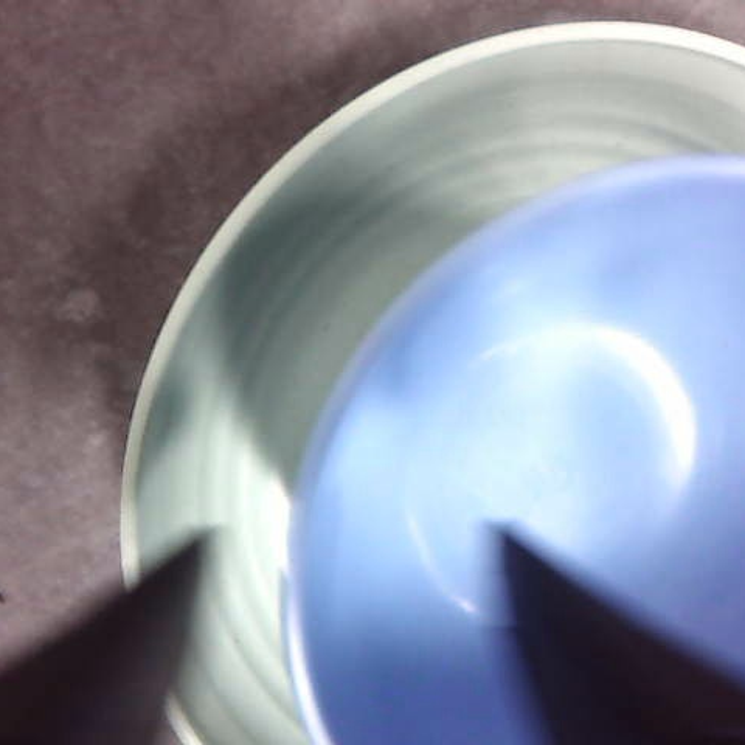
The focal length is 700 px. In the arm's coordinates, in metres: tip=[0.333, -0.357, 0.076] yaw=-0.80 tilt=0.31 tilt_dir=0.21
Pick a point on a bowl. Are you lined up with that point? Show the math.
Bowl: at (575, 467)
Spot straight below the gripper: (343, 509)
Gap right in the picture ~ 0.062 m
Gap up in the picture ~ -0.001 m
Picture right, in the arm's axes = (cos(yaw), sin(yaw)) = (cos(-0.80), sin(-0.80)) = (0.697, -0.717)
Picture up, in the arm's axes = (-sin(yaw), cos(yaw)) = (0.717, 0.697)
Move = gap right * picture right + gap up * picture up = 0.062 * (0.697, -0.717) + (-0.001) * (0.717, 0.697) = (0.042, -0.045) m
Target = tip + move = (0.333, -0.357) + (0.042, -0.045) = (0.375, -0.402) m
Length of the move = sqrt(0.042**2 + (-0.045)**2) = 0.062 m
Lined up (within 0.02 m)? 0.062 >= 0.02, so no
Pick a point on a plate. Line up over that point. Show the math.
Plate: at (235, 388)
Spot straight below the gripper: (343, 509)
Gap right in the picture ~ -0.021 m
Gap up in the picture ~ 0.023 m
Picture right, in the arm's axes = (cos(yaw), sin(yaw)) = (cos(-0.80), sin(-0.80)) = (0.697, -0.717)
Picture up, in the arm's axes = (-sin(yaw), cos(yaw)) = (0.717, 0.697)
Move = gap right * picture right + gap up * picture up = -0.021 * (0.697, -0.717) + 0.023 * (0.717, 0.697) = (0.002, 0.031) m
Target = tip + move = (0.333, -0.357) + (0.002, 0.031) = (0.335, -0.326) m
Length of the move = sqrt(0.002**2 + 0.031**2) = 0.031 m
Lined up already (within 0.02 m)? 0.031 >= 0.02, so no
